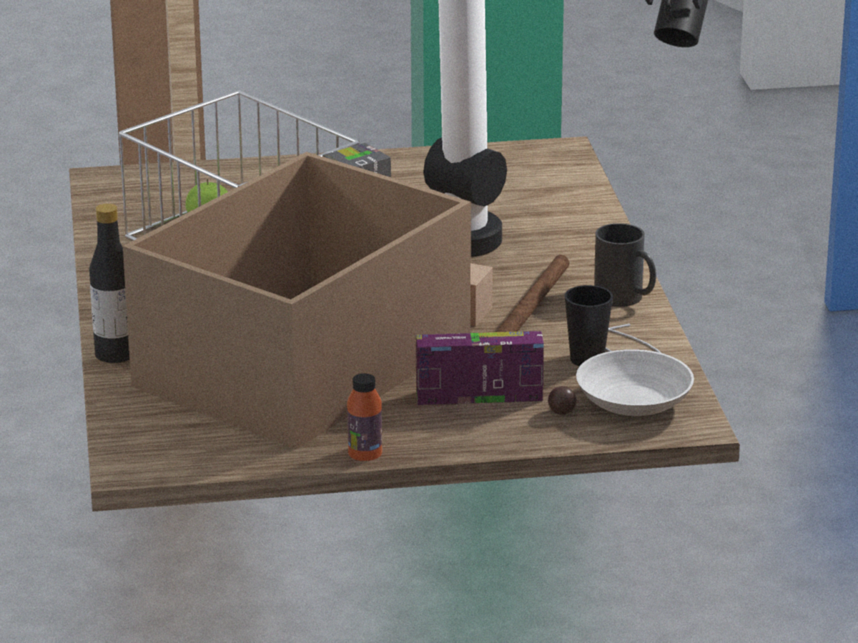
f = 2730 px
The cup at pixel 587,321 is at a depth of 3.86 metres.
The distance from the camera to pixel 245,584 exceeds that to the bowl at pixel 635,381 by 1.06 metres.
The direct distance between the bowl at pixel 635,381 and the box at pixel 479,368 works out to 0.23 metres.
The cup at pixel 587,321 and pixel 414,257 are 0.27 metres apart.
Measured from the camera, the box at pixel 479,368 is 3.78 metres away.
